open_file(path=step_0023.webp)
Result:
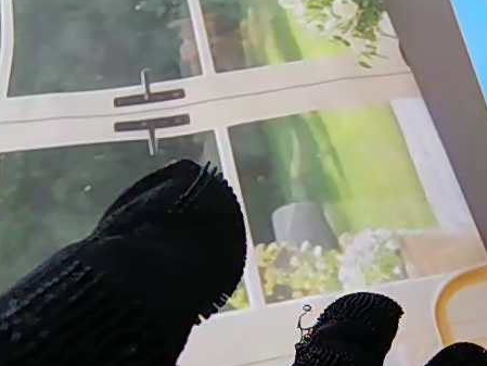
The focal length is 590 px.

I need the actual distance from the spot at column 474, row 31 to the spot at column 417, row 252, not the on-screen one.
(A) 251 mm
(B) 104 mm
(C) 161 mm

A

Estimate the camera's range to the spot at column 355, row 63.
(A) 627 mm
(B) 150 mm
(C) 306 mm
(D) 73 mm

A

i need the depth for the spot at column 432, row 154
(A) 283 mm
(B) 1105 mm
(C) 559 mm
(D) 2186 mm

C

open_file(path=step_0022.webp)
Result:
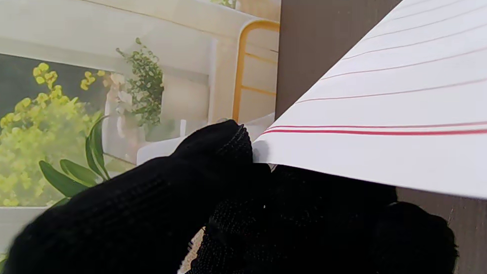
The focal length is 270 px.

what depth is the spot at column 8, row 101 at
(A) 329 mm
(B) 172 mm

A

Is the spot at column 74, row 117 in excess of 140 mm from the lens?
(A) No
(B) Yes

B

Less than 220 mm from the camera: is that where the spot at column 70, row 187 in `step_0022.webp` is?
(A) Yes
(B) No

B

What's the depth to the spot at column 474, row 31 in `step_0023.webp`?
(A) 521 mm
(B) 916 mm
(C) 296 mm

C

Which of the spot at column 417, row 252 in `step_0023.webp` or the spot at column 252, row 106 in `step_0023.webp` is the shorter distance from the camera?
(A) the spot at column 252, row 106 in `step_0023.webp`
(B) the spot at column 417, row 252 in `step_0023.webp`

B

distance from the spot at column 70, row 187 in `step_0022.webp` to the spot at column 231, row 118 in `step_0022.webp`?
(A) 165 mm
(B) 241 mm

B

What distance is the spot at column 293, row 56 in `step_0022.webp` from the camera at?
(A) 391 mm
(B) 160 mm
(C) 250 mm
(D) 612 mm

A

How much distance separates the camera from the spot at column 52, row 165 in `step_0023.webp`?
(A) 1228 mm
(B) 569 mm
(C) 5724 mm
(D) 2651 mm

B

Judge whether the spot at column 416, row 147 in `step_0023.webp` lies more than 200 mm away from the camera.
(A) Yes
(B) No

A

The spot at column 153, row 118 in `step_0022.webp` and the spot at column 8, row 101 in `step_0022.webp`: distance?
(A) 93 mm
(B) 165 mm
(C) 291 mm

B

